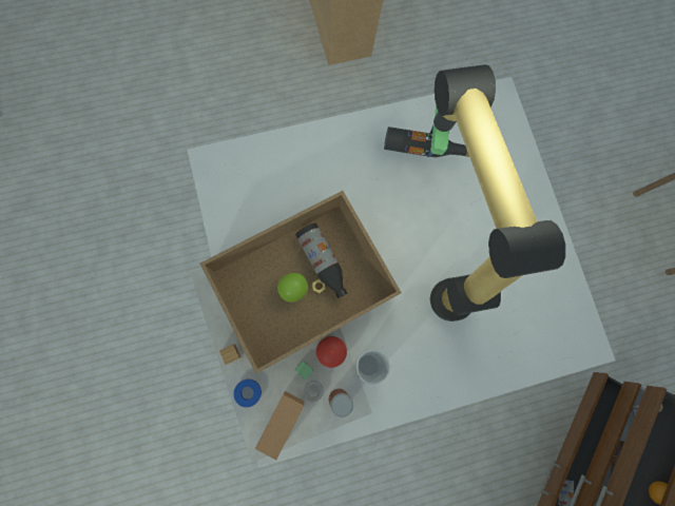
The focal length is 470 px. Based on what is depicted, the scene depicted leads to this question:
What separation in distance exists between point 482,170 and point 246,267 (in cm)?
67.7

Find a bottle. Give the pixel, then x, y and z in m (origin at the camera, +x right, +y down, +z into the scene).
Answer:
[322, 258], at (-0.039, 0.015, 1.210)

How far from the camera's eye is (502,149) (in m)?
0.865

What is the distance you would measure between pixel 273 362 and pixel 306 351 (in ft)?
0.472

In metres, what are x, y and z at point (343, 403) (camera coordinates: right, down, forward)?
(0.013, 0.347, 1.084)

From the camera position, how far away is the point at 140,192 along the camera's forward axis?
6.671ft

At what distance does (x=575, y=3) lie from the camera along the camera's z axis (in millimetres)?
2348

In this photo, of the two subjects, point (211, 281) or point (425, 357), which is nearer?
point (211, 281)

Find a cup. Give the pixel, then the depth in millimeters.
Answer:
(372, 367), 1230 millimeters

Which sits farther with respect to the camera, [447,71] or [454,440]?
[454,440]

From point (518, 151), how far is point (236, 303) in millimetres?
918

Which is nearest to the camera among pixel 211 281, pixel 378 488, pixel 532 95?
pixel 211 281

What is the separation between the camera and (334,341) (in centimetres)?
117.8

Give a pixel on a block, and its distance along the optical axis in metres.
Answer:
(230, 354), 1.182 metres

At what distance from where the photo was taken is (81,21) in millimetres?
2171

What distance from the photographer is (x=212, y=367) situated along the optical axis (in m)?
1.911

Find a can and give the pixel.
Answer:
(341,403)

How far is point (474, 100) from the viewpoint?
907mm

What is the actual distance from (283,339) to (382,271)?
1.039 feet

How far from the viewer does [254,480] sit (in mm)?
1839

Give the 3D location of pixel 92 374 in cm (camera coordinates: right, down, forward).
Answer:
(-98.3, 48.8, 187.9)
